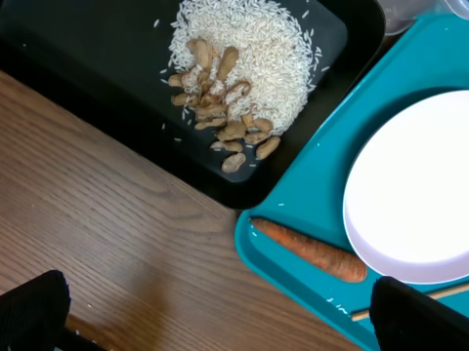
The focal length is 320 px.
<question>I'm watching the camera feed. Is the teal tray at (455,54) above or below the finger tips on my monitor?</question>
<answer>The teal tray at (455,54) appears above the finger tips in the photo.</answer>
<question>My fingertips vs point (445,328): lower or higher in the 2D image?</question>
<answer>In the 2D image, the fingertips appear higher than point (445,328).</answer>
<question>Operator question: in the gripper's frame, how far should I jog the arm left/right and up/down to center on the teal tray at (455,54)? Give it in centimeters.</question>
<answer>It's 20.0 cm right and 4.8 cm up in the gripper's frame.</answer>
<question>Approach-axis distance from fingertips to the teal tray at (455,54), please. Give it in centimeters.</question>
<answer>About 21.6 cm, forward only.</answer>
